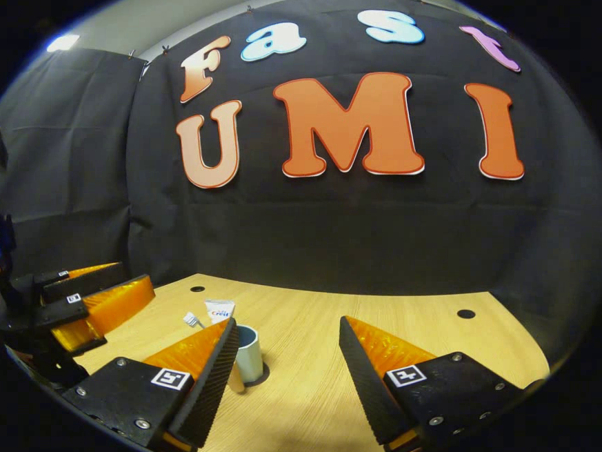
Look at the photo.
the spot at pixel (420, 285) range from camera - 49.5 centimetres
3D distance between the spot at pixel (402, 292) and the spot at pixel (290, 328) - 32.5 centimetres
farther target (the spot at pixel (427, 165), the spot at pixel (402, 292)) - The spot at pixel (402, 292)
the spot at pixel (290, 328) depth value - 36.9 centimetres
nearer of the spot at pixel (369, 156) and the spot at pixel (318, 252) - The spot at pixel (369, 156)
estimated depth of the spot at pixel (458, 277) - 44.6 centimetres
